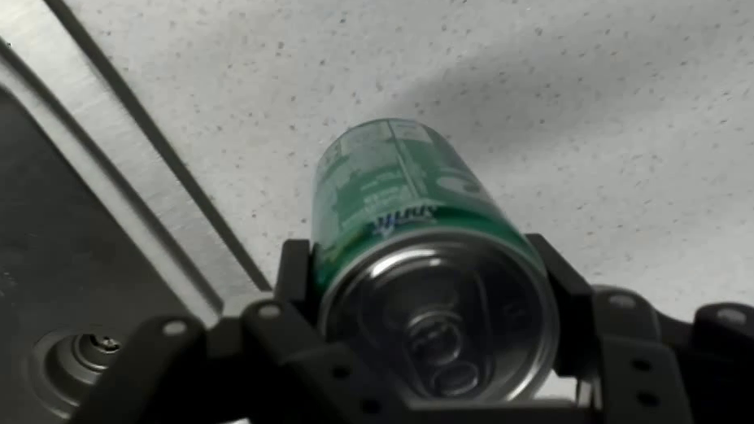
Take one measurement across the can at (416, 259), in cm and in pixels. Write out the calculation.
True span ≈ 5.3 cm
Edges: (312, 261), (539, 258)
Span in the image = √((539 − 312)² + (261 − 258)²) = 227 px
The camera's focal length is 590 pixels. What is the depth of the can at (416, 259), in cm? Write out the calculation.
Distance from the camera = focal length × true span ÷ span in the image = 590 × 5.3 ÷ 227 = 13.8 cm
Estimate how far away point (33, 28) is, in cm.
26.7
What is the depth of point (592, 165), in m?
0.324
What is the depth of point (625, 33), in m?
0.291
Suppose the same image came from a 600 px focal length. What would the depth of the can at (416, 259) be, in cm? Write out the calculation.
Distance from the camera = focal length × true span ÷ span in the image = 600 × 5.3 ÷ 227 = 14.0 cm
